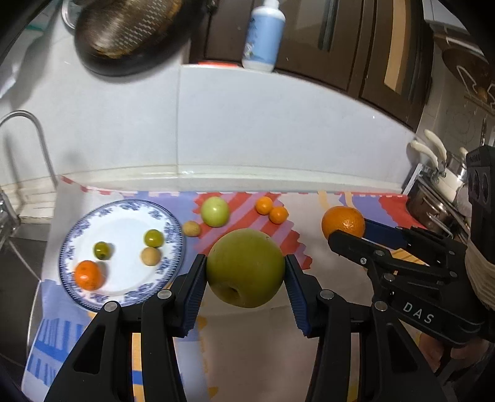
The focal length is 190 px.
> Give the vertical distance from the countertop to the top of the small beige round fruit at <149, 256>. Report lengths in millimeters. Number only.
23
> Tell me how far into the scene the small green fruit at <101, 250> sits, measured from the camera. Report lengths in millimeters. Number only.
210
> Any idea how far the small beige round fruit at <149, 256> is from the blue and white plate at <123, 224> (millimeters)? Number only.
103
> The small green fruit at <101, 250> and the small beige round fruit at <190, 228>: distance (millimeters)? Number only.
143
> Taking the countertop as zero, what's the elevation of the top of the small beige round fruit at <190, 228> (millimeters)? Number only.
21
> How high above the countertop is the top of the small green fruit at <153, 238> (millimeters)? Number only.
24
